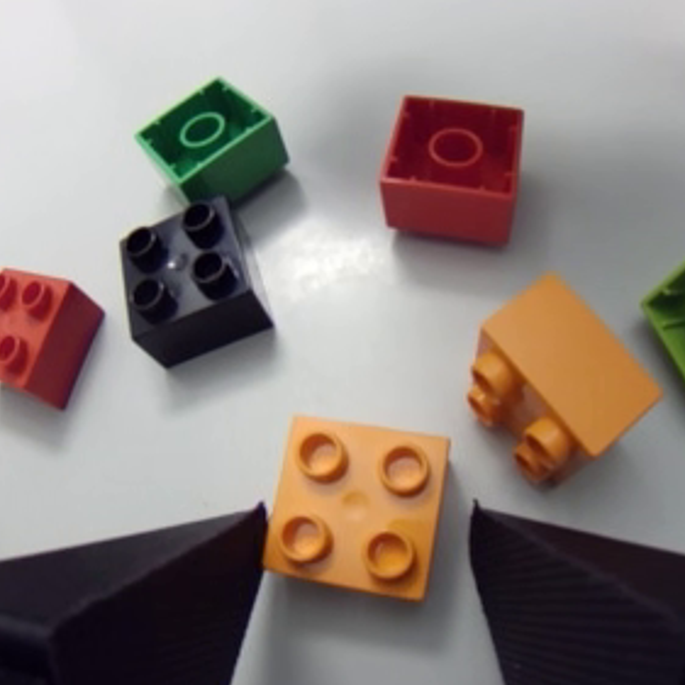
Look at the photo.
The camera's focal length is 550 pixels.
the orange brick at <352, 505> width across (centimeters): 3.2
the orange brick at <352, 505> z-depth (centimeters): 10.4
